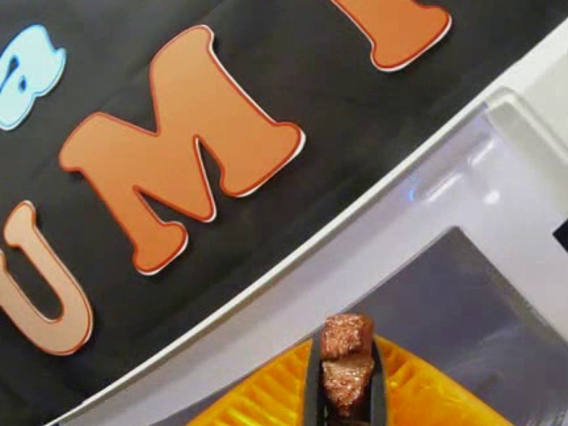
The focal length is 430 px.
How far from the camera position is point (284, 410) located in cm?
9.9

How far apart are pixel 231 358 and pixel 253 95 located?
1.683 feet

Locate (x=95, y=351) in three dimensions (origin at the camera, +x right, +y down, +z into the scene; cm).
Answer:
(-34.1, 28.9, 66.0)

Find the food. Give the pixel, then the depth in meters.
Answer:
(346, 378), 0.116 meters

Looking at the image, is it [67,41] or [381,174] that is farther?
[67,41]

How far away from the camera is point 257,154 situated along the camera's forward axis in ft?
1.984

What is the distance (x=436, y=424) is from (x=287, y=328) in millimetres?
86

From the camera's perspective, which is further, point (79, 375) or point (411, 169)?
point (79, 375)

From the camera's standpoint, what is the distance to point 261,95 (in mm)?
603

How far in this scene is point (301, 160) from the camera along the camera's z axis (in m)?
0.594

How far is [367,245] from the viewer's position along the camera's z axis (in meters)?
0.154

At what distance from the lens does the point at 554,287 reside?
0.142 m

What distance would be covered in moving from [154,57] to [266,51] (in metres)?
0.201

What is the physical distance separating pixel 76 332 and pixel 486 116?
0.755 metres

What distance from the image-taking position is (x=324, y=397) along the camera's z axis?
0.110 metres

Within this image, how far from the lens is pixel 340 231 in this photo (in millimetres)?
157

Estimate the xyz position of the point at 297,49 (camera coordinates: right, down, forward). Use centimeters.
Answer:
(1.5, -28.0, 59.0)

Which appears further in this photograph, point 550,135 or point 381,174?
point 381,174
